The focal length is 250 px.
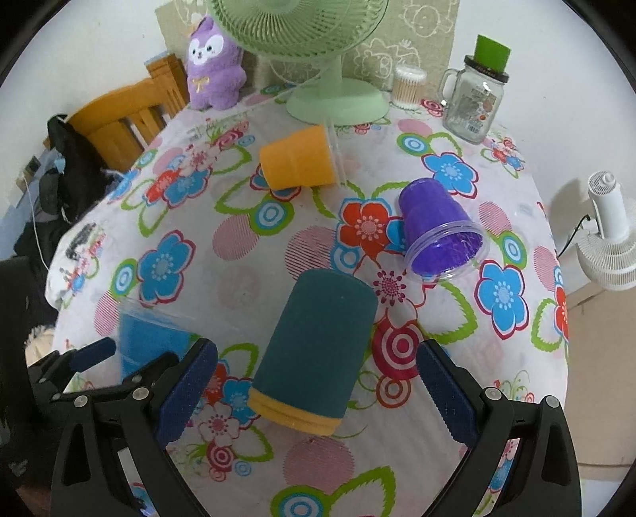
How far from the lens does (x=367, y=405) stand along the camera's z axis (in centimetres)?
17.5

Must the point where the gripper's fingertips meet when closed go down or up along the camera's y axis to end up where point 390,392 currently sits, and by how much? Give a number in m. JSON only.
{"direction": "down", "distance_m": 0.062}

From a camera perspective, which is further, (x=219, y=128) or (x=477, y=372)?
(x=219, y=128)

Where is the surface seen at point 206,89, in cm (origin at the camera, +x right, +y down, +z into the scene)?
(-20.7, -34.6, 33.3)

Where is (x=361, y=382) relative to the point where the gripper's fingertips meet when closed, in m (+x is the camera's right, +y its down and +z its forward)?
(0.036, 0.053, 0.054)

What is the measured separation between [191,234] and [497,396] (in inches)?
11.75

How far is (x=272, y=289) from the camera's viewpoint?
0.221 m

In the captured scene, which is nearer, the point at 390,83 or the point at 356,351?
the point at 356,351

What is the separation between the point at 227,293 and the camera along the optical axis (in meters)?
0.223

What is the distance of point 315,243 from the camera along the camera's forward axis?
0.239 meters

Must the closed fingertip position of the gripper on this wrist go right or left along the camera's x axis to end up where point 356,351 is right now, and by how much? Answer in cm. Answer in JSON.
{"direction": "right", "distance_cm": 2.6}

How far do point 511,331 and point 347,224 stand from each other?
20.8cm

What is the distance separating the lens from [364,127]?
31.8 cm

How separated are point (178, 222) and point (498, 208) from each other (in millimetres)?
409

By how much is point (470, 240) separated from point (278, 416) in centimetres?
21.1

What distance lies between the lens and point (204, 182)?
291 mm

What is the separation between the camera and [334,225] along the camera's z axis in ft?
0.804

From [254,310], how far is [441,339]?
0.170 metres

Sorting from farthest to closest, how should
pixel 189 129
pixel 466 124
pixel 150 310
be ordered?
1. pixel 189 129
2. pixel 466 124
3. pixel 150 310

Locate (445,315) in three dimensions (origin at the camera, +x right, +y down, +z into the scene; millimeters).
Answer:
(119, 40, 199)

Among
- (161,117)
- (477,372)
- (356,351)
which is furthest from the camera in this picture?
(161,117)

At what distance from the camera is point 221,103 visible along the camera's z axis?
1.197ft

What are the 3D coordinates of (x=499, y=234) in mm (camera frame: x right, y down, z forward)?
(219, -45, 230)

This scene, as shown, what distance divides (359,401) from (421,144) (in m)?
0.336

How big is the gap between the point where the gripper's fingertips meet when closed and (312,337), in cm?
2.1

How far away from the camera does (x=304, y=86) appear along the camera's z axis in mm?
346

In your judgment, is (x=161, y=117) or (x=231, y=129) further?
(x=161, y=117)
